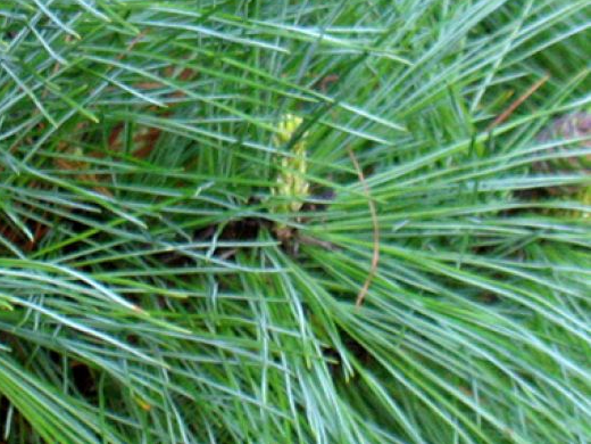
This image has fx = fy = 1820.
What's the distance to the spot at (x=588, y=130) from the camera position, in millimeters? 655 mm
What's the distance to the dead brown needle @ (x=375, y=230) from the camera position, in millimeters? 627 mm
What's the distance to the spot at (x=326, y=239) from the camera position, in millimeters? 634 mm
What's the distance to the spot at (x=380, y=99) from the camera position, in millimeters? 663 mm
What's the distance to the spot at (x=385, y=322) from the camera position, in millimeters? 640 mm
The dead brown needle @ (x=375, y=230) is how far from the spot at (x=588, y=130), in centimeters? 9.1 cm
